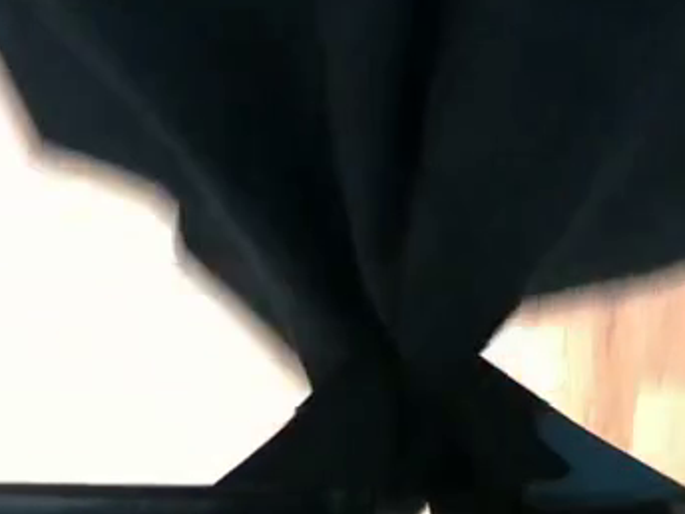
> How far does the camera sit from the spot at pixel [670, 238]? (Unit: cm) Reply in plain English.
About 16.5cm.
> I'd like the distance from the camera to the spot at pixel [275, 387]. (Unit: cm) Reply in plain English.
21.5cm, roughly.
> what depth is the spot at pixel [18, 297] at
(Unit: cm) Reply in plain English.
That's 20.3cm.
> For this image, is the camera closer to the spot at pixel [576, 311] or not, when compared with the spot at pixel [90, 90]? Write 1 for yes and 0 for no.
0
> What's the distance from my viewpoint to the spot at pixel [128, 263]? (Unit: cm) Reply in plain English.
Looks like 19.3cm.
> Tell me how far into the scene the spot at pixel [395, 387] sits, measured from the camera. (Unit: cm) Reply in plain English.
8.3cm or so.
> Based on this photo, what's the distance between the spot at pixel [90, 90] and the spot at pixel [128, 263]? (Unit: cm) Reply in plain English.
It's about 5.6cm.
